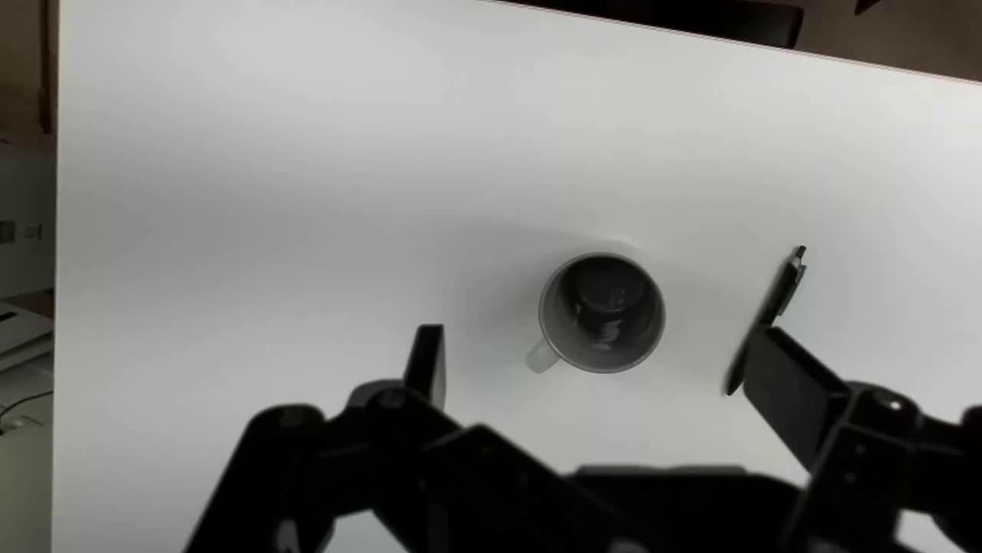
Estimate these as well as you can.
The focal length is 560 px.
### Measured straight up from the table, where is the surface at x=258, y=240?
It's 0.0 cm up.

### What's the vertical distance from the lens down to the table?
The camera is at 50.1 cm.

